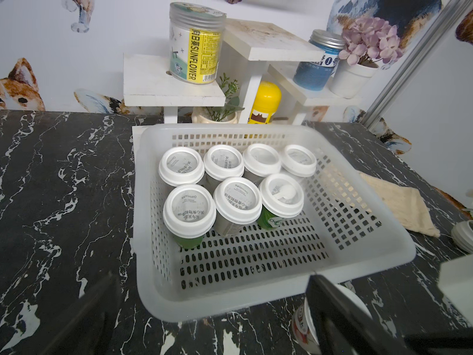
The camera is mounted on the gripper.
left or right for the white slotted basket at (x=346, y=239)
right

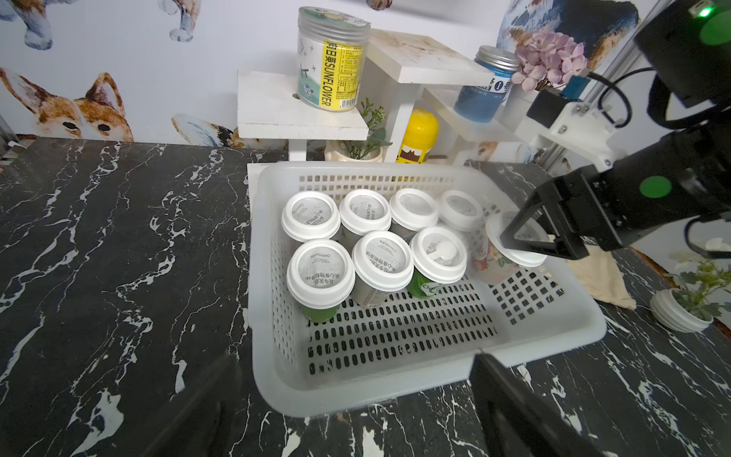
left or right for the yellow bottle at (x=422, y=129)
right

